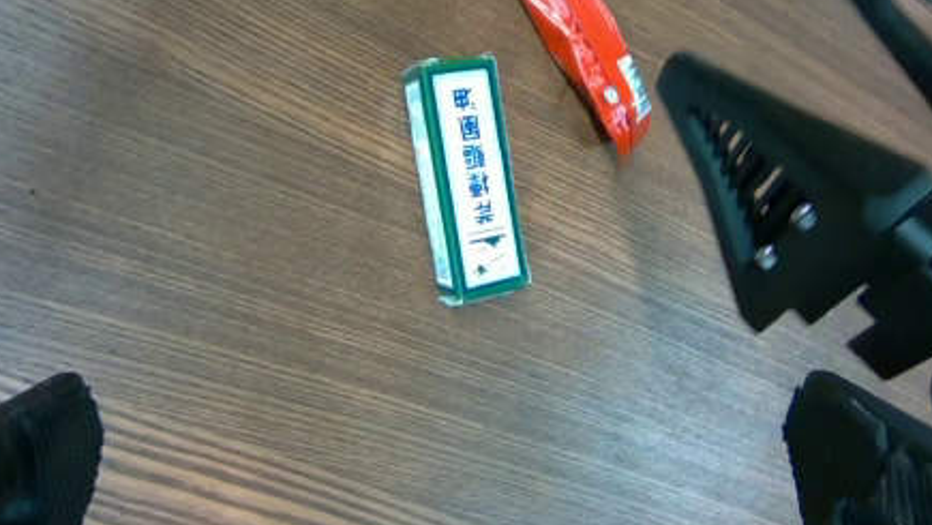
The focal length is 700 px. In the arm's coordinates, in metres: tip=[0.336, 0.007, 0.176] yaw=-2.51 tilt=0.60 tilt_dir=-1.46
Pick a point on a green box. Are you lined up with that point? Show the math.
Green box: pixel (453, 91)
Where the gripper would land, going straight down: (289, 274)
Gap right in the image ≈ 0.058 m
Gap up in the image ≈ 0.073 m
Image right, in the arm's axes = (cos(yaw), sin(yaw)) = (cos(-2.51), sin(-2.51)) = (-0.807, -0.590)
Image up, in the arm's axes = (-sin(yaw), cos(yaw)) = (0.590, -0.807)
Move = gap right × image right + gap up × image up = 0.058 × (-0.807, -0.590) + 0.073 × (0.590, -0.807) = (-0.004, -0.093) m
Target = tip + move = (0.336, 0.007) + (-0.004, -0.093) = (0.332, -0.086) m
Distance to move = √((-0.004)² + (-0.093)²) = 0.093 m
Lined up (within 0.02 m)? 0.093 ≥ 0.02, so no
